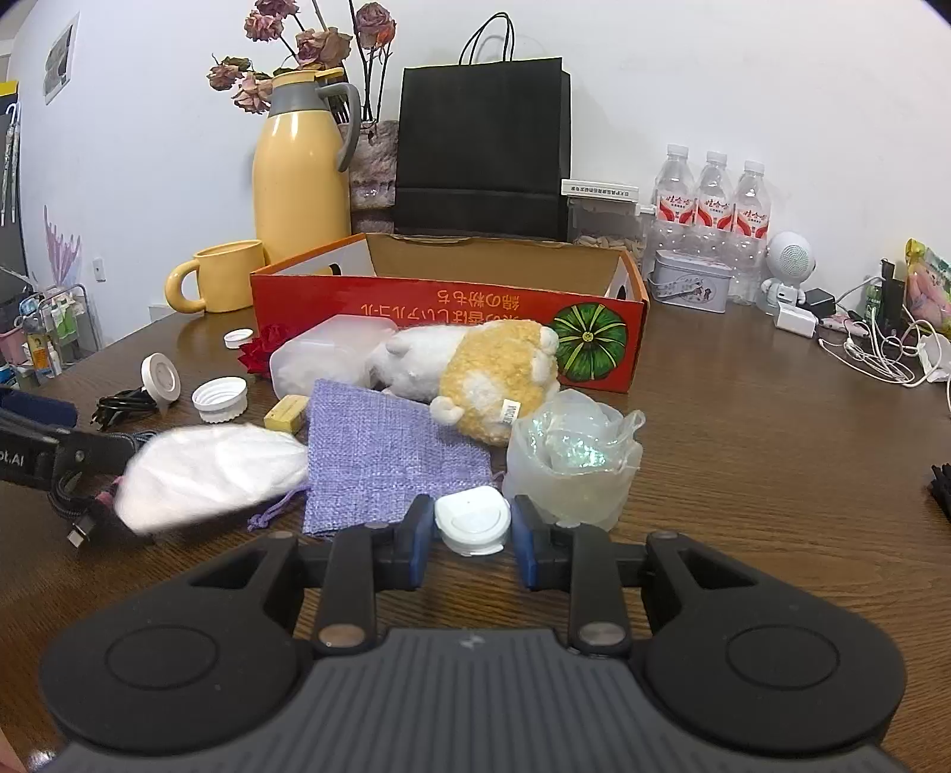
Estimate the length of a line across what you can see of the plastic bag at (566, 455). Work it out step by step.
Real size ≈ 5.2 cm
Edges: (511, 438), (633, 477)
Apparent size = √((633 − 511)² + (477 − 438)²) = 128 px
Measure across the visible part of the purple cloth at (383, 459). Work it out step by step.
Real size ≈ 9.0 cm
Edges: (309, 456), (490, 464)
Apparent size = √((490 − 309)² + (464 − 456)²) = 181 px
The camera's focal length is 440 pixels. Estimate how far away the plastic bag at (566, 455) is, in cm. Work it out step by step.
Depth = focal length × real size / apparent size = 440 × 5.2 / 128 = 17.9 cm
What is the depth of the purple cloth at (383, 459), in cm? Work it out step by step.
Depth = focal length × real size / apparent size = 440 × 9.0 / 181 = 21.9 cm
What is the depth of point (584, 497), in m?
0.168
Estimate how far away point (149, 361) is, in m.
0.263
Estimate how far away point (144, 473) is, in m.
0.161
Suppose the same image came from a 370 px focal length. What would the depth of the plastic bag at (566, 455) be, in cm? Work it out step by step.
Depth = focal length × real size / apparent size = 370 × 5.2 / 128 = 15.0 cm
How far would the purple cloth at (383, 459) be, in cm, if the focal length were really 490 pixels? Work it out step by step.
Depth = focal length × real size / apparent size = 490 × 9.0 / 181 = 24.4 cm
